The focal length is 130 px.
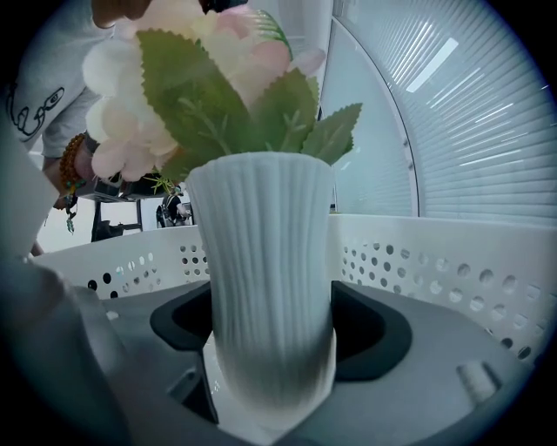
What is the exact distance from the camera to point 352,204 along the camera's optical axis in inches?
40.46

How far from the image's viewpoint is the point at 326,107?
124.0cm

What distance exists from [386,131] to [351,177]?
0.54m

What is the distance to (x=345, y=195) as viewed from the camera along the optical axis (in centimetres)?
116.1

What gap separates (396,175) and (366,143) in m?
0.35

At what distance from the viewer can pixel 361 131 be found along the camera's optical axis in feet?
2.33

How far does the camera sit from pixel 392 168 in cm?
50.0

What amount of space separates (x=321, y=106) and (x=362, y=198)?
150.8 centimetres

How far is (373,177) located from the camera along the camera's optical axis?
68.5 centimetres

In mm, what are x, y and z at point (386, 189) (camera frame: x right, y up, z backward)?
(584, 166, -574)

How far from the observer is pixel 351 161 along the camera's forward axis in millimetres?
954

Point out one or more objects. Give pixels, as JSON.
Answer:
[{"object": "white vase", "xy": [271, 262]}, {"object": "basket", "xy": [453, 269]}, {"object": "flowers", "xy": [188, 96]}]

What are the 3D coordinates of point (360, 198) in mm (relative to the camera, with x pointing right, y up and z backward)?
(624, 167, -884)

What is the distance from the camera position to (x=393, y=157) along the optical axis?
0.47 m
